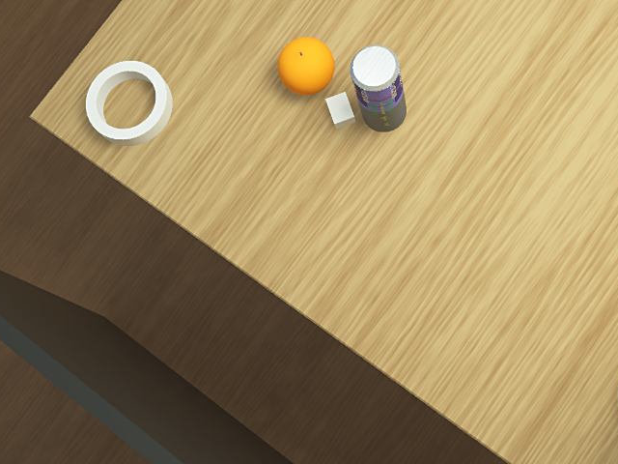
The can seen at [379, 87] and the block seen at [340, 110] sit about 13.0 centimetres from each other.
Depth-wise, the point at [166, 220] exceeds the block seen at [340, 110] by 68.2 centimetres.
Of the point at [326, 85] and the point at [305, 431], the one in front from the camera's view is the point at [326, 85].
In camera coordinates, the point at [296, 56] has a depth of 110.5 centimetres.
